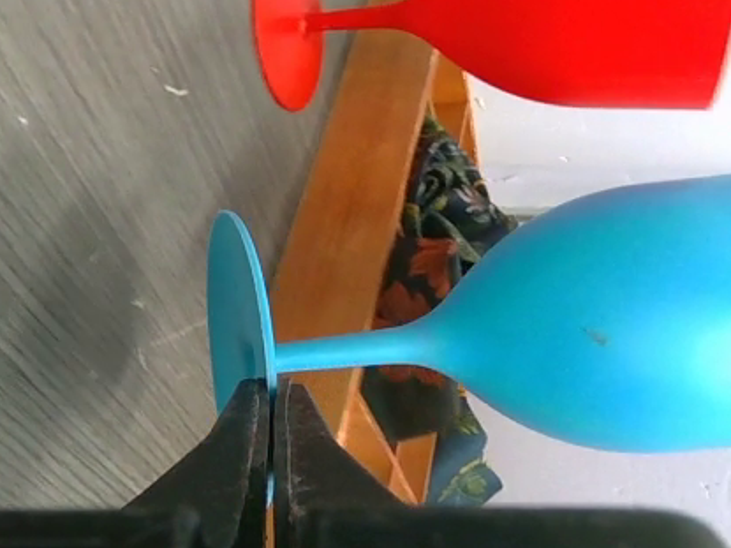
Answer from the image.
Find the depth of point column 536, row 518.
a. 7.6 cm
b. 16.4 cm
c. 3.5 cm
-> c.
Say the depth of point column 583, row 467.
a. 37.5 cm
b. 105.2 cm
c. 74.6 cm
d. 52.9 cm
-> d.
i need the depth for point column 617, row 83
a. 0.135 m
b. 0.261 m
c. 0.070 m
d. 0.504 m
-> b.
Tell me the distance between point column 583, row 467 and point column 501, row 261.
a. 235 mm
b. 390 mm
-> b.
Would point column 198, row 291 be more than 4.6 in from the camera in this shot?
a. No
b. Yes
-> b.
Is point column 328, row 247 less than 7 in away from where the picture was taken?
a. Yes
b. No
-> b.
